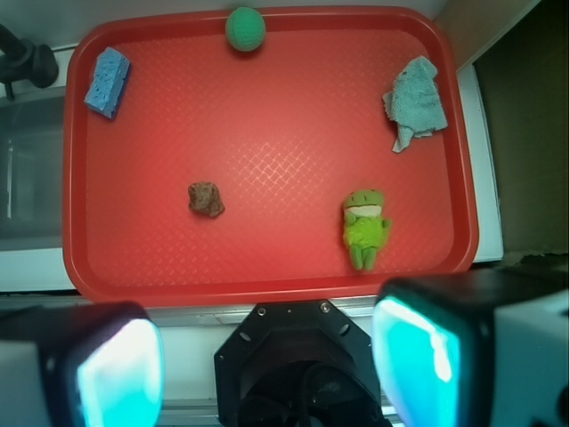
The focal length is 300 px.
Comparing the point at (526, 101) with the point at (393, 38), the object at greater depth is the point at (393, 38).
Comparing the point at (549, 117) with the point at (480, 110), the object at greater depth is the point at (480, 110).
The distance between the lens and the red tray at (266, 284) is 11.3 inches.
As far as I can tell, the point at (557, 243) is 9.4 inches from the camera.
The photo places the point at (260, 31) at a depth of 11.6 inches.
